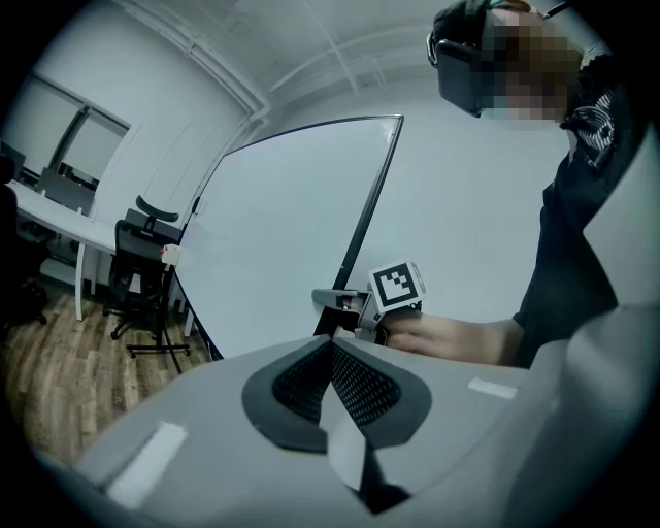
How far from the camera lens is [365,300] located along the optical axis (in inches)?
9.29

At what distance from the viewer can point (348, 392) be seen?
0.269 feet

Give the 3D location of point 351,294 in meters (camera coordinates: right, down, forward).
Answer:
(0.034, 0.048, 0.244)

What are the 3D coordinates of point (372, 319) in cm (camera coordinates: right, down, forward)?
(6.1, 7.8, 21.0)

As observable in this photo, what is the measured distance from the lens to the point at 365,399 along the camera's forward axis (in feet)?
0.224

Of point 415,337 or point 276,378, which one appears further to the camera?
point 415,337

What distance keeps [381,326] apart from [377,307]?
0.114ft

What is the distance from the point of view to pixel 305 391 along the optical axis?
75 mm

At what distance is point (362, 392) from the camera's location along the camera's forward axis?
71 millimetres

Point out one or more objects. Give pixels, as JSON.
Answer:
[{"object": "large white whiteboard", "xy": [289, 238]}, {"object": "brown wood-plank floor", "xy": [62, 361]}]

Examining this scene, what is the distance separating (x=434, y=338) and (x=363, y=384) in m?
0.187

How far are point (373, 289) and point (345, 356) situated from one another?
144 millimetres

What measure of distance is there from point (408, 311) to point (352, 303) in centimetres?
8.9

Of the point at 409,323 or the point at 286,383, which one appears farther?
the point at 409,323

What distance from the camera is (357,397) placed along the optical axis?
75mm

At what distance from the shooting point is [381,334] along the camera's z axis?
0.722 feet

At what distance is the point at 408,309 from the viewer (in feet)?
0.704
